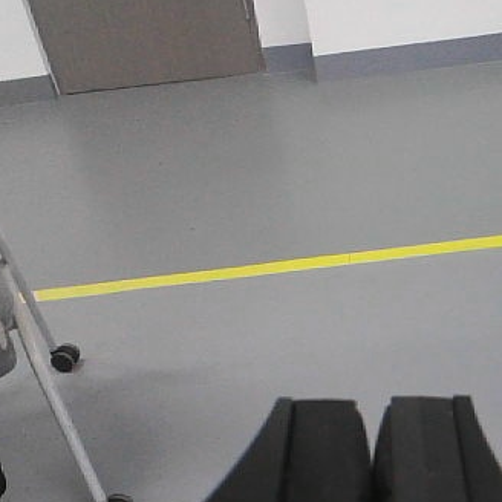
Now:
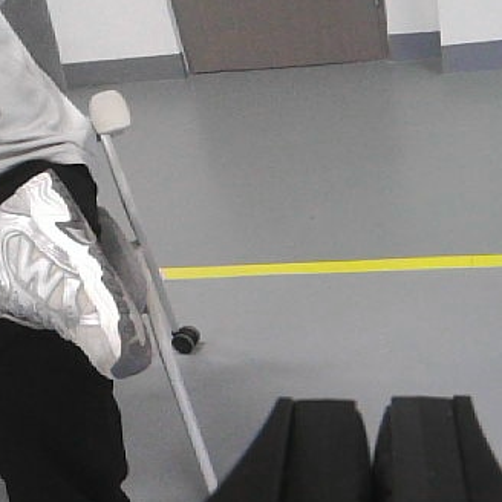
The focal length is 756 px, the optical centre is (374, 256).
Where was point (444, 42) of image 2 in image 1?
[316, 53]
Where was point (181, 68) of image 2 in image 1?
[50, 89]
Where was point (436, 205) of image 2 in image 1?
[315, 209]
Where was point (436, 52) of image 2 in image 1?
[310, 63]
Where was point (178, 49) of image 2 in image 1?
[46, 71]
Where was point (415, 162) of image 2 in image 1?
[293, 169]
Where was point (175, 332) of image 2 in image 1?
[53, 351]
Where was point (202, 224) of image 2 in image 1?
[79, 243]
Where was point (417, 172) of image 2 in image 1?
[295, 178]
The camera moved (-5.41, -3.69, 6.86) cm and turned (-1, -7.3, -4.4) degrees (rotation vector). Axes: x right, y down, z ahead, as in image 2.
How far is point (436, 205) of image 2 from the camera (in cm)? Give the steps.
Match in image 1: (315, 209)
Lens distortion: small
Without the rotation = (315, 209) rotated by (1, 7.3, 4.4) degrees = (416, 195)
Disparity in x = 416 - 436 = -20 px
Pixels from centre = 416 - 374 = 42 px
Depth = (focal length * move right - pixels from centre * move ahead) / disparity = (756 * (-5.41) - 42 * 6.86) / (-20) = (-4089.96 - 288.12) / (-20) = -4378.08 / (-20) = 218.9 cm
